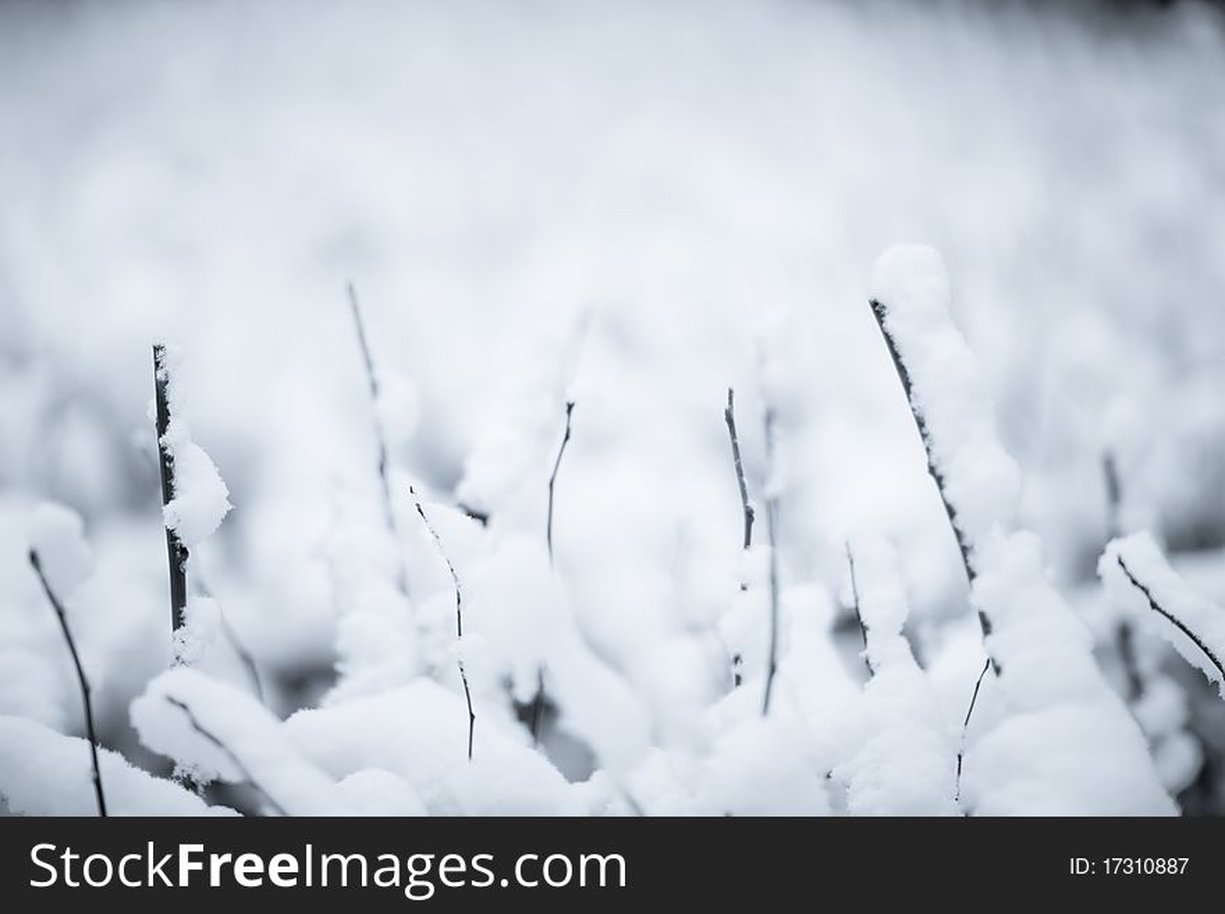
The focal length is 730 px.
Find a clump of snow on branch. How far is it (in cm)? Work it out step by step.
Position in the image: (1011, 589)
Edges: (902, 246), (1082, 810)
Apparent size = √((1082 − 902)² + (810 − 246)²) = 592 px
Physical size ≈ 18.4 cm
Depth = focal length × physical size ÷ apparent size = 730 × 18.4 ÷ 592 = 22.7 cm
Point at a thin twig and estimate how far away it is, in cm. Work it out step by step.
Position in the image: (933, 463)
Edges: (874, 299), (997, 675)
Apparent size = √((997 − 874)² + (675 − 299)²) = 396 px
Physical size ≈ 12.7 cm
Depth = focal length × physical size ÷ apparent size = 730 × 12.7 ÷ 396 = 23.4 cm
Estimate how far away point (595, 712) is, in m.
0.325
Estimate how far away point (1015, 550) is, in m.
0.232
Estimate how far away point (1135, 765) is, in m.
0.217
